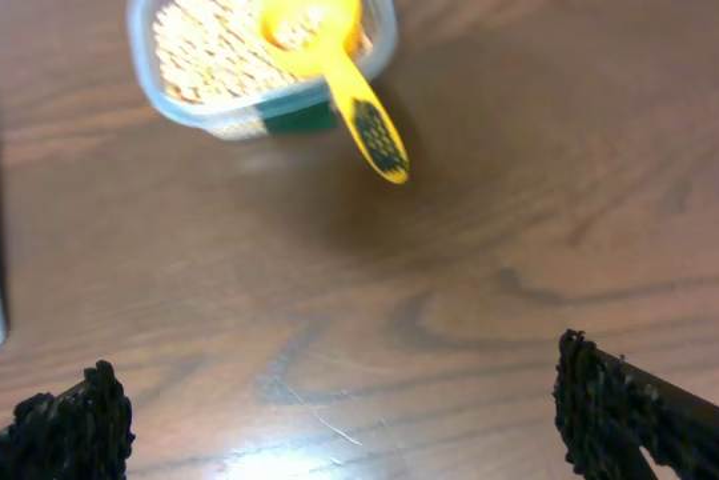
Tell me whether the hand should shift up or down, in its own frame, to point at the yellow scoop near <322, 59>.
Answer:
up
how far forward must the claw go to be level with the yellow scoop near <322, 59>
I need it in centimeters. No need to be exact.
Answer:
roughly 19 cm
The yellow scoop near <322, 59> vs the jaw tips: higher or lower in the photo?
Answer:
higher
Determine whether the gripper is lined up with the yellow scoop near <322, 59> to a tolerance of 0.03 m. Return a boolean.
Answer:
false
